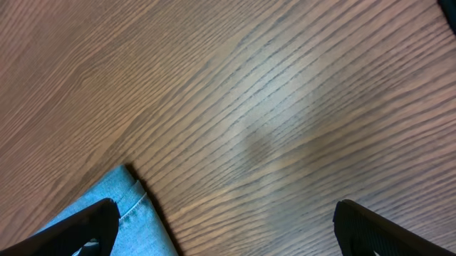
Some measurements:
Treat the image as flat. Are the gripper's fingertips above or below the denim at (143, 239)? above
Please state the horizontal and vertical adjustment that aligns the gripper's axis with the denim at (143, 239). left by 9.7 centimeters, down by 16.1 centimeters
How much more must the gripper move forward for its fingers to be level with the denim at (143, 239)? 11.8 centimeters
